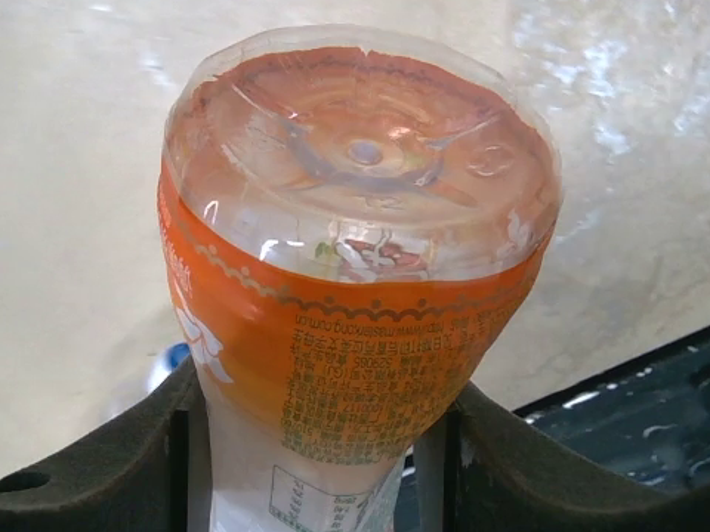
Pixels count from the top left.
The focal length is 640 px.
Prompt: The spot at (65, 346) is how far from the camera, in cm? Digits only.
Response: 37

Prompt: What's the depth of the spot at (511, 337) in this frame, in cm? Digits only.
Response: 30

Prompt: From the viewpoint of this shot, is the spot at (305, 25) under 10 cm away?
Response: nope

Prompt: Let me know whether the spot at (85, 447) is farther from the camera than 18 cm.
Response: nope

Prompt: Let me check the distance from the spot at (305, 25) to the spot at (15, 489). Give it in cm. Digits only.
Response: 21

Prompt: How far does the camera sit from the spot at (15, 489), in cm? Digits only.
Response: 7

